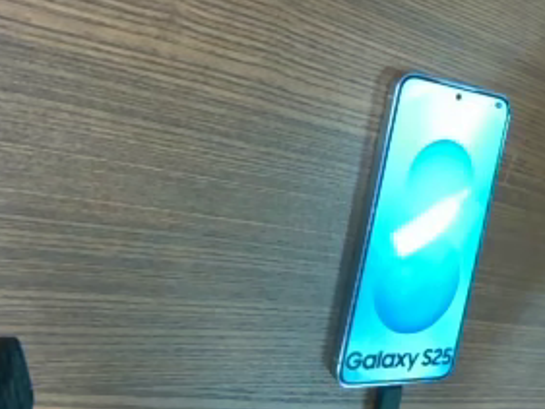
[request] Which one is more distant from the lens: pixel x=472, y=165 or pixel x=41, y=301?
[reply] pixel x=472, y=165
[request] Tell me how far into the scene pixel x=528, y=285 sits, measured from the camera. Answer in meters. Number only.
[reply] 0.344
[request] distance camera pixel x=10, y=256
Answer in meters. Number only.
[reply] 0.225
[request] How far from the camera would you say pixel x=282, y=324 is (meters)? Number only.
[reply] 0.278
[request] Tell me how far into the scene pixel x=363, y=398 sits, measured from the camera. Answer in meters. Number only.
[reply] 0.309
